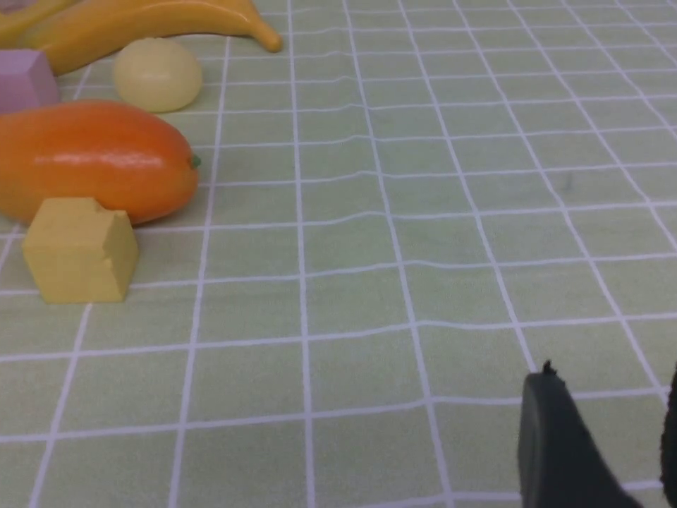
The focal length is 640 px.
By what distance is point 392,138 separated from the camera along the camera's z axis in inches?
15.85

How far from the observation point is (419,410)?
0.838ft

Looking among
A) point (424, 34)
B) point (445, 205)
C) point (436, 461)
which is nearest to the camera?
point (436, 461)

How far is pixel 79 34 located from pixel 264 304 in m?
0.280

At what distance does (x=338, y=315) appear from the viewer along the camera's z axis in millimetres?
295

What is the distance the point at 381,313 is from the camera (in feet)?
0.965

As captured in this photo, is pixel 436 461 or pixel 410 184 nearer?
pixel 436 461

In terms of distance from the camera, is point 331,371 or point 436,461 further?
point 331,371

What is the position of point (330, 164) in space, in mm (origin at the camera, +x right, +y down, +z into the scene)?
(-5, -53, 384)

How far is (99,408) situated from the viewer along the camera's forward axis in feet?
0.853

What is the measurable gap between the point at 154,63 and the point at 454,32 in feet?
0.781

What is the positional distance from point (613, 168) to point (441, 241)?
12.6cm

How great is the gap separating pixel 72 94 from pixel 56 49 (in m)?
0.035

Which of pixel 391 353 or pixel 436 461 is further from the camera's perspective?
pixel 391 353

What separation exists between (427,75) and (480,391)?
0.896 feet

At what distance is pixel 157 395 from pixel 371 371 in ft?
0.290

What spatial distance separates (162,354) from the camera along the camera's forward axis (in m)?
0.280

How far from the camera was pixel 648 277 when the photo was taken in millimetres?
308

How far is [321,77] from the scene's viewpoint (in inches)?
18.20

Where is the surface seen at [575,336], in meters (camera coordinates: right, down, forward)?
(0.106, 0.037, 0.282)

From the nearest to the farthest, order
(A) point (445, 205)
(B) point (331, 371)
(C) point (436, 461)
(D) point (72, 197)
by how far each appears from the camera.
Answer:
(C) point (436, 461) < (B) point (331, 371) < (D) point (72, 197) < (A) point (445, 205)

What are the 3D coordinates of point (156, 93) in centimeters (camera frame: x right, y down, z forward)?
(-11.6, -10.2, 41.7)

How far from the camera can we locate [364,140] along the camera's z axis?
402 millimetres
